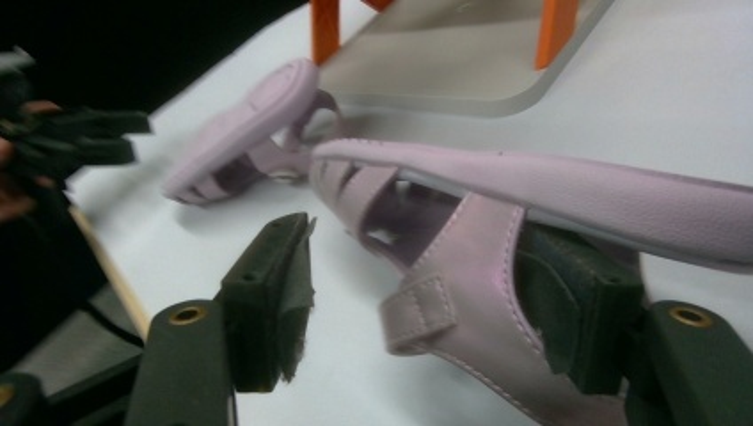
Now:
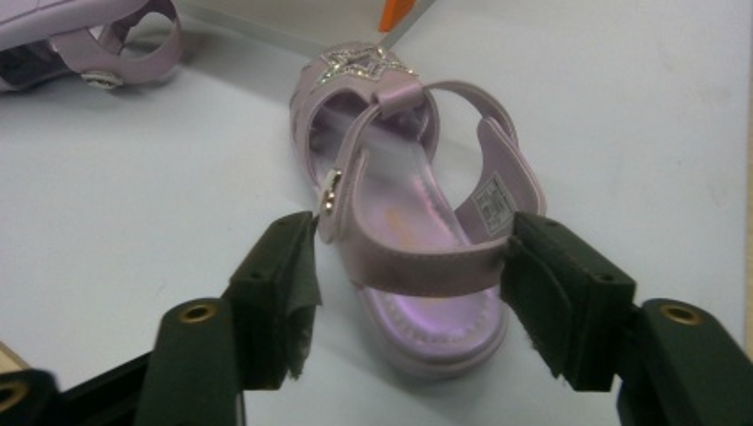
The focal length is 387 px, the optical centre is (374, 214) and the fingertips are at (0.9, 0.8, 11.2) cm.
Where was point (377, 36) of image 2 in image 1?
[534, 75]
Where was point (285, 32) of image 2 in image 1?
[439, 97]
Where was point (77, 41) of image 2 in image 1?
[265, 148]
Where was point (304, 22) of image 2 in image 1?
[459, 81]
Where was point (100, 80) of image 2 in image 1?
[282, 177]
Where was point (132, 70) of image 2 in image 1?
[304, 162]
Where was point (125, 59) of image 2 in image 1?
[299, 154]
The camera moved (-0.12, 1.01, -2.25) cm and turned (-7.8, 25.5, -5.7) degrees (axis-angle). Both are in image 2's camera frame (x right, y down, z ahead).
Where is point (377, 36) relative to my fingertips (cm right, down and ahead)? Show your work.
Same point in image 1: (534, 75)
Lens distortion: small
With the camera's turn undone = (534, 75) rotated by (7.8, -25.5, 5.7) degrees = (372, 35)
Shift in x = 372 - 377 = -5 px, too small to triangulate
Depth ≈ 25.6 cm
Right of the camera = (x - centre x) · depth / focal length = (377 - 374) · 25.6 / 387 = 0.2 cm
Down from the camera = (y - centre y) · depth / focal length = (36 - 214) · 25.6 / 387 = -11.8 cm
Offset = (right, down, depth) - fingertips = (0.2, -11.8, 25.6) - (0.9, 0.8, 11.2) = (-0.7, -12.6, 14.4) cm
Is that point where the fingertips would close? no
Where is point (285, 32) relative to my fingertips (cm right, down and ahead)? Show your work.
Same point in image 1: (439, 97)
Lens distortion: small, but the parallax is too slight for a reliable depth
Depth ≈ 26.3 cm
Right of the camera ≈ -6.2 cm
Down from the camera ≈ -12.5 cm
Offset = (right, down, depth) - fingertips = (-6.2, -12.5, 26.3) - (0.9, 0.8, 11.2) = (-7.1, -13.3, 15.1) cm
Is that point where the fingertips would close? no
